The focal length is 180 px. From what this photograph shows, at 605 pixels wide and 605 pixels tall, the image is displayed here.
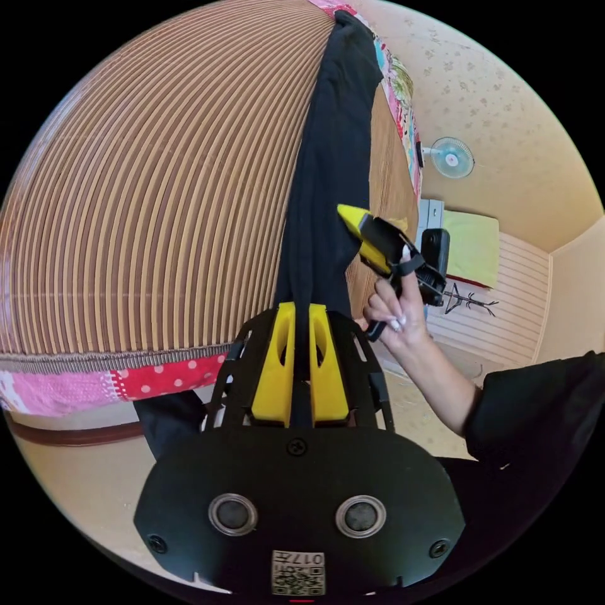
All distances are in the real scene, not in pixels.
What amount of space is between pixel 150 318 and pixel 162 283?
0.039 m

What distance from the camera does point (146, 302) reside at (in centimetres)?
13.8

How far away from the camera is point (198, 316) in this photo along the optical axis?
187 mm

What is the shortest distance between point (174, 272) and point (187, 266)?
1.5 cm

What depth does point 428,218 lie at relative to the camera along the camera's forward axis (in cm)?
203.0

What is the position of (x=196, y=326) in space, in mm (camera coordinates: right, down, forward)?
(-128, 21, 187)

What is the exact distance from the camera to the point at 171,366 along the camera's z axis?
0.172 m

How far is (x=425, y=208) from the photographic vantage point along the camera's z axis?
6.693 feet

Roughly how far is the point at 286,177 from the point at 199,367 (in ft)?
0.968

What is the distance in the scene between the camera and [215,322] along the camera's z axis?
0.206m

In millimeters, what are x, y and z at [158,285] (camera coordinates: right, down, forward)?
(-149, -23, 144)

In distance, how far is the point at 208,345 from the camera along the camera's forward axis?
8.03 inches

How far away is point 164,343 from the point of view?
160 mm

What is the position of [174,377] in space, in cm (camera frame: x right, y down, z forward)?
(-16.2, 8.5, 17.6)

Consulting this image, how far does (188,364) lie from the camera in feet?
0.621
